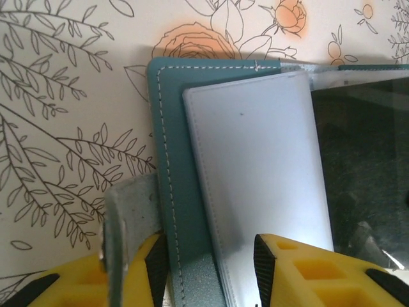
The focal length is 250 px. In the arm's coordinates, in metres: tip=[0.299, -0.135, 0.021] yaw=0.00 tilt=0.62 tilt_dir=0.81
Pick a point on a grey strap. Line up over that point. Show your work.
Grey strap: at (128, 224)
Where the gripper would land: (211, 244)
Offset right in the image ≈ -0.031 m
Offset up in the image ≈ 0.015 m
Image right, in the arm's axes = (cos(yaw), sin(yaw)) = (cos(0.00), sin(0.00)) = (1.000, 0.000)
Image up, in the arm's axes = (-sin(yaw), cos(yaw)) = (0.000, 1.000)
Move = offset right · image right + offset up · image up = -0.031 · (1.000, 0.000) + 0.015 · (0.000, 1.000) = (-0.031, 0.015) m
New position = tip + move = (0.299, -0.135) + (-0.031, 0.015) = (0.268, -0.120) m
Distance to move = √((-0.031)² + 0.015²) = 0.034 m
Lined up to begin with (within 0.02 m)? 0.034 ≥ 0.02, so no
